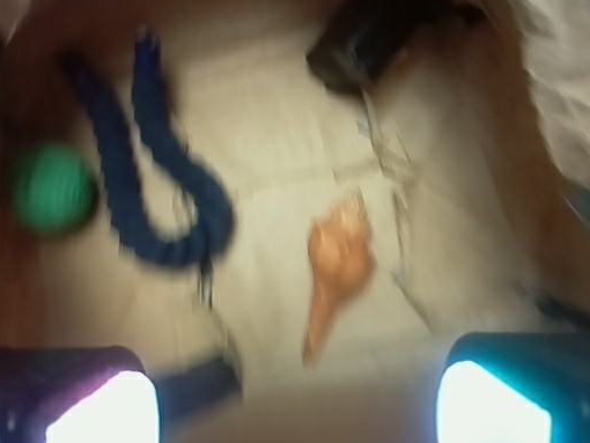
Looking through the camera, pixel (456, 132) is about 0.202 meters away.
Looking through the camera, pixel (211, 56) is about 0.210 meters away.
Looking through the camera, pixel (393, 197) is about 0.201 meters away.
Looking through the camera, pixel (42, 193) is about 0.176 meters away.
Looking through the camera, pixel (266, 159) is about 0.208 meters away.
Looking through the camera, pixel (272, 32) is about 0.210 meters away.
